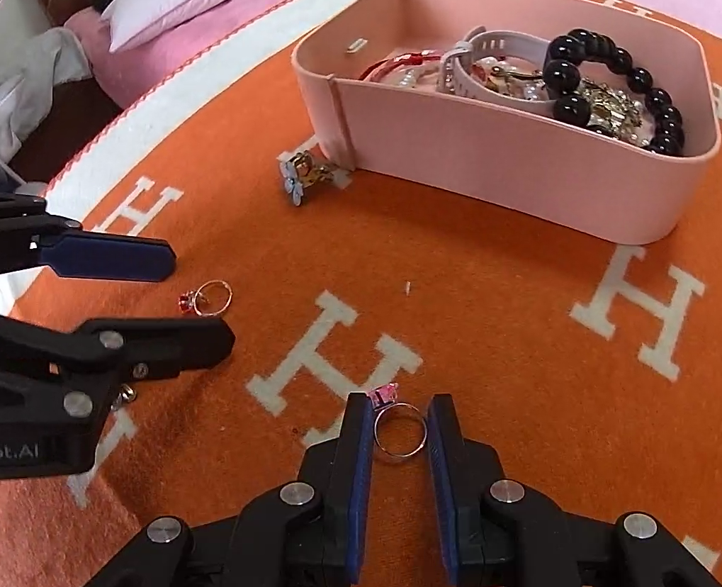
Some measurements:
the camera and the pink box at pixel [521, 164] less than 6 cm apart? No
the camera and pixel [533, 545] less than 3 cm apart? No
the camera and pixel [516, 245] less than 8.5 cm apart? No
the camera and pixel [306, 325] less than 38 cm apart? Yes
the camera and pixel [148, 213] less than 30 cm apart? Yes
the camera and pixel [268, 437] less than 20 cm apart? Yes
